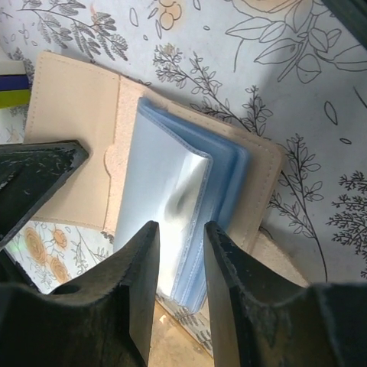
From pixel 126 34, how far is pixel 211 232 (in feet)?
0.363

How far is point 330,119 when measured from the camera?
11.9 centimetres

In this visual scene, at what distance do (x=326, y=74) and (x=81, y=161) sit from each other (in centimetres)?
14.5

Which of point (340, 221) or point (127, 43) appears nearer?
point (340, 221)

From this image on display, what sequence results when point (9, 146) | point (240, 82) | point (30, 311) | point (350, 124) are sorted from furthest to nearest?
1. point (9, 146)
2. point (240, 82)
3. point (350, 124)
4. point (30, 311)

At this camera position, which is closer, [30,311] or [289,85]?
[30,311]

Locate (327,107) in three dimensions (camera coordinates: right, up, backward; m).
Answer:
(0.052, 0.027, -0.118)

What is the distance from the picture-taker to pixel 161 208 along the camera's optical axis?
0.527ft

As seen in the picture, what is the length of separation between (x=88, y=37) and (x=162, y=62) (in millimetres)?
58

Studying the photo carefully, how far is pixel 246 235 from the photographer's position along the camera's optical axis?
0.149 meters

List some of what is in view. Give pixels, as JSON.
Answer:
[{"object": "clear sleeves", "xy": [177, 182]}]

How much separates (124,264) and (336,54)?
9.7cm

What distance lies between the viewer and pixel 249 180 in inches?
5.59

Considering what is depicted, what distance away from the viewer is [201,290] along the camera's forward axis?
0.548ft

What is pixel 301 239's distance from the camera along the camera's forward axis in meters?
0.139

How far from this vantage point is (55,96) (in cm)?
19.3

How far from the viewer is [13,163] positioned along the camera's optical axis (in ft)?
0.625

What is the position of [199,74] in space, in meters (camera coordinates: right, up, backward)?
(0.007, 0.049, -0.148)
